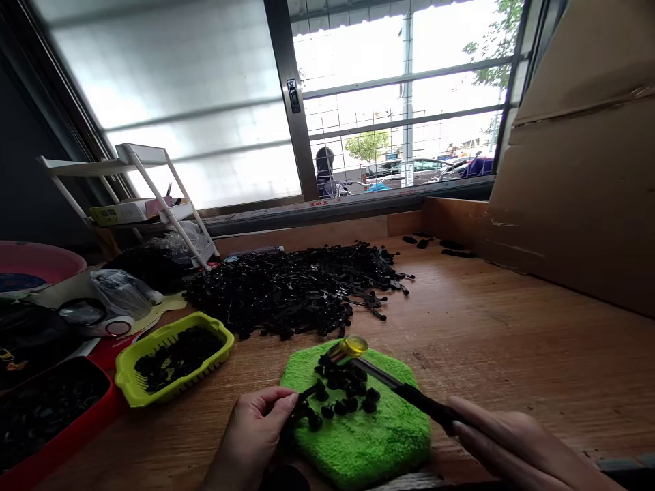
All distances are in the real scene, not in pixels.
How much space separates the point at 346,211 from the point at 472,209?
0.39 metres

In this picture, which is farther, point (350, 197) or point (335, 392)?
point (350, 197)

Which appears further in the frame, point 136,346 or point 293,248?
point 293,248

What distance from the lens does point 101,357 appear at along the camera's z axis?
1.130ft

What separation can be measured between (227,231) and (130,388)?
68.6cm

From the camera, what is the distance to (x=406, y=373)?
1.070 feet

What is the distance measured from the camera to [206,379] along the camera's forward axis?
13.06 inches

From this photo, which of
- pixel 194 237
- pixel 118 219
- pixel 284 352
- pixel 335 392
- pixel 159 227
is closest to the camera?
pixel 335 392

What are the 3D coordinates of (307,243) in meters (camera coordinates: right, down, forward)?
(-0.094, -0.015, 0.950)

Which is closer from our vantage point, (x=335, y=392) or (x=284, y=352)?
(x=335, y=392)

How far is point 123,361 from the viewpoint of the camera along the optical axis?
311 millimetres

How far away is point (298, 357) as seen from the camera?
0.35 m

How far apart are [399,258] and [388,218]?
33.4cm

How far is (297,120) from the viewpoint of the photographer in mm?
740

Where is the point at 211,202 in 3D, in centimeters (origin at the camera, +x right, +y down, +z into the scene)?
(-48.3, -24.3, 82.5)

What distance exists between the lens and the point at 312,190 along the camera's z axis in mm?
856

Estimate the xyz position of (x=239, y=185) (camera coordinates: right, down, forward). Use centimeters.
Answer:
(-36.8, -33.3, 84.1)

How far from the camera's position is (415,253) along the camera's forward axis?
0.81 m

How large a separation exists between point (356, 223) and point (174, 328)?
816mm

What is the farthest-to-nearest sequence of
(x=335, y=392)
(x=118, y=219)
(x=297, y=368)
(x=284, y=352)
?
1. (x=118, y=219)
2. (x=284, y=352)
3. (x=297, y=368)
4. (x=335, y=392)

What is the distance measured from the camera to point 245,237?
0.85 metres

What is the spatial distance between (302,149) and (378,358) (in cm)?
83.3

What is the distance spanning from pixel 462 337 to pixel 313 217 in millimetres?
661
